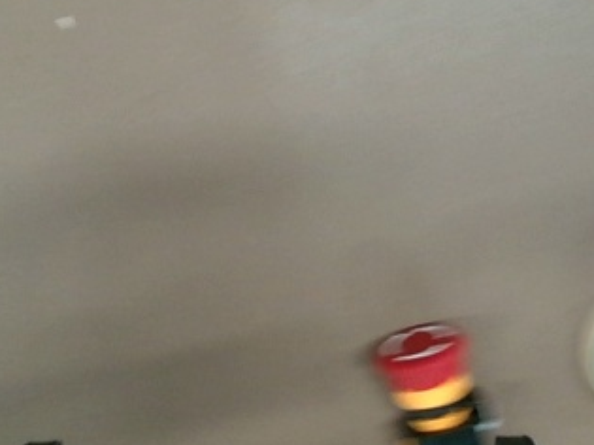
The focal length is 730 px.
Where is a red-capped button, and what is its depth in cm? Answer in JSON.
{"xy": [419, 357], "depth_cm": 30.2}
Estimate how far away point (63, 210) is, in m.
0.32
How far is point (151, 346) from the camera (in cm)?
33.0
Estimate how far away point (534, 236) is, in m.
0.33
